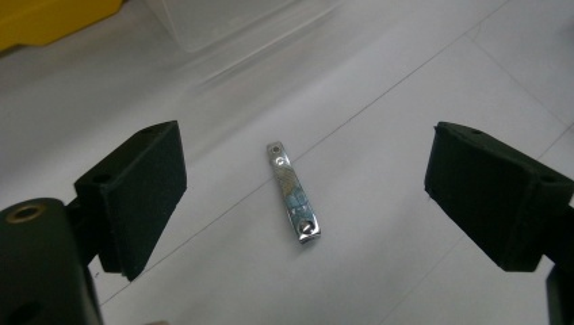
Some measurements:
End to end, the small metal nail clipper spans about six centimetres.
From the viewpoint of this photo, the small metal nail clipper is sixteen centimetres away.
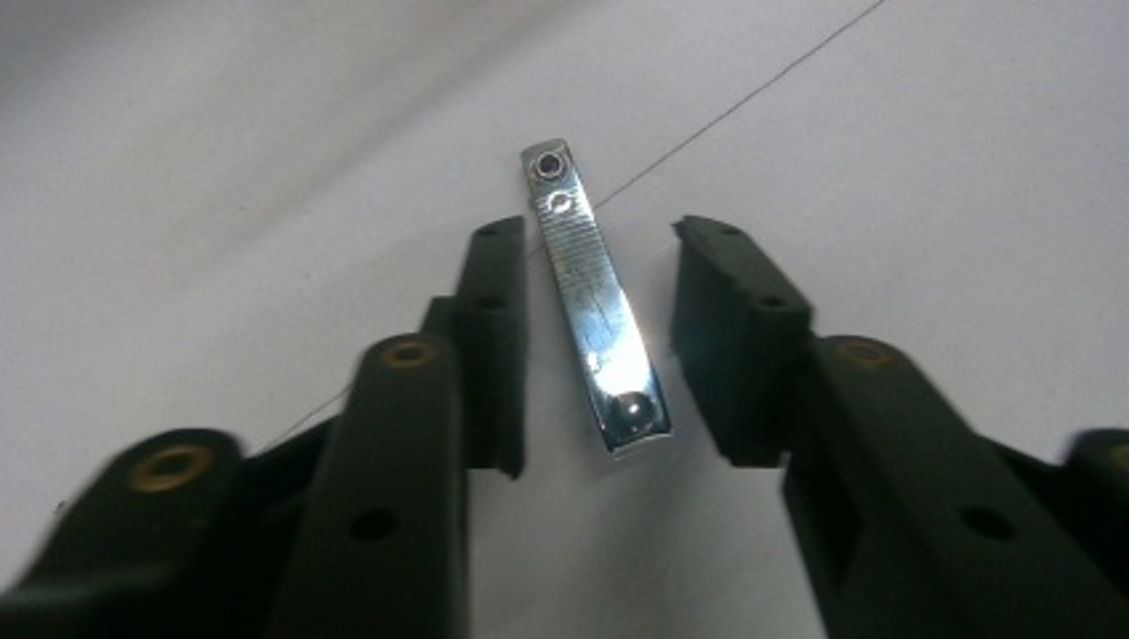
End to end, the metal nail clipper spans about six centimetres.
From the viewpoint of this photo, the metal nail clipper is ten centimetres away.
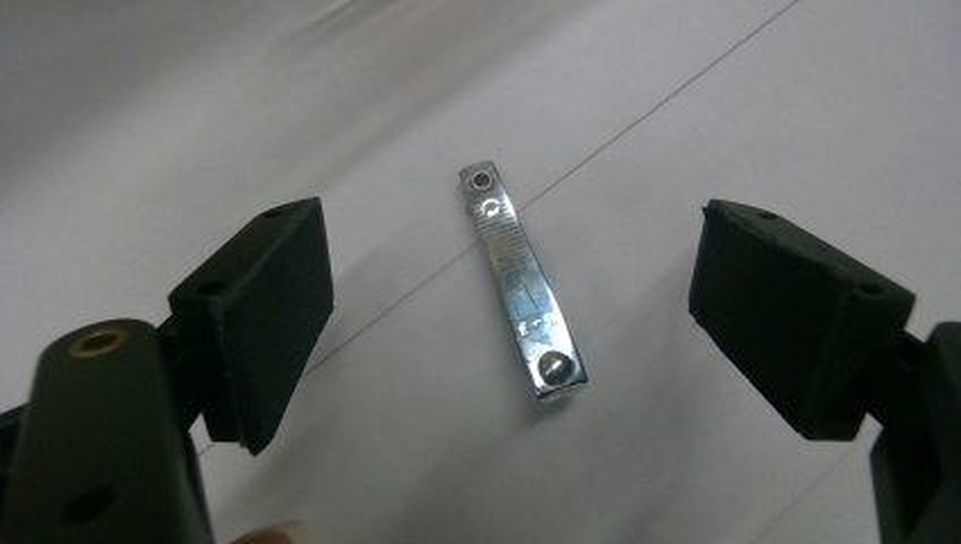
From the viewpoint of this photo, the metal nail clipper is eleven centimetres away.
